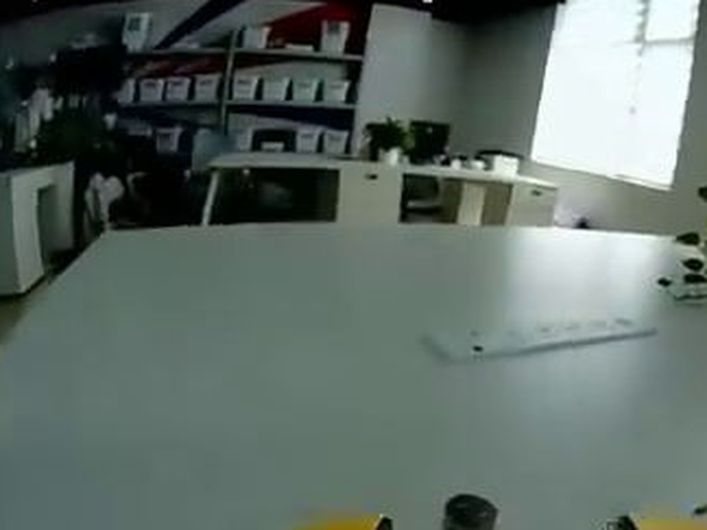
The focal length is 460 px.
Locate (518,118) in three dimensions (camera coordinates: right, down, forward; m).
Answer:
(1.548, -1.491, 4.229)

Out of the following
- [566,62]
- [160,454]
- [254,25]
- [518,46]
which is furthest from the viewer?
[254,25]

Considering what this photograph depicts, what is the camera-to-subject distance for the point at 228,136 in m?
4.583

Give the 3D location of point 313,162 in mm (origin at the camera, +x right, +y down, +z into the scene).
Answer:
(-286, -664, 2985)

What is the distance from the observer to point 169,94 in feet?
14.836

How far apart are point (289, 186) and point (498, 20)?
2.967 metres

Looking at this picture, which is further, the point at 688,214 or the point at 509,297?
the point at 688,214

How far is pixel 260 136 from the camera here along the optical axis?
4829 mm

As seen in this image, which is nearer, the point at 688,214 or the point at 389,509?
the point at 389,509

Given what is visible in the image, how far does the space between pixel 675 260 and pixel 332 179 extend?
2.395 metres

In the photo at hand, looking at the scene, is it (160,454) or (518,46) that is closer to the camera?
(160,454)

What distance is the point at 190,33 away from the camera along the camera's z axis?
15.565ft

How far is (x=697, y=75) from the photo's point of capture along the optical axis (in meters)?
2.185

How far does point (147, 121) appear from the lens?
453.5cm

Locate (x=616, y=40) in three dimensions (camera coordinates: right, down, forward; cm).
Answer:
(194.2, -191.1, 298.0)

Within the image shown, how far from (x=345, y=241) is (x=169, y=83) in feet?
15.242

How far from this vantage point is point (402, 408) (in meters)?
0.316

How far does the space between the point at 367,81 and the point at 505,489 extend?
207.19 inches

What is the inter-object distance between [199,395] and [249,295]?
0.692ft

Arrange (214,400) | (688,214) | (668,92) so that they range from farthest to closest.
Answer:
(668,92) → (688,214) → (214,400)

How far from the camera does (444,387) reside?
346 millimetres

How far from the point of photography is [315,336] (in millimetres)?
428

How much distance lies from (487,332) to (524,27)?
15.575ft
